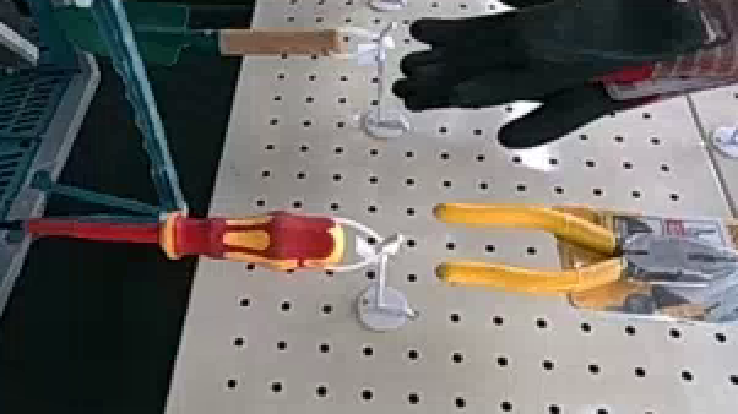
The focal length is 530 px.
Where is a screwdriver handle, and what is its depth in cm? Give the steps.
Position in the image: (278, 238)
Edge pixels: (160, 240), (344, 240)
Apparent size = 344 - 160 = 184 px
Actual size ≈ 10.1 cm
Distance = focal length × actual size / apparent size = 530 × 10.1 / 184 = 29.1 cm
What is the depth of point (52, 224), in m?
0.31
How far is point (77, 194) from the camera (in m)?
0.39
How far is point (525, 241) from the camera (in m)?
0.39
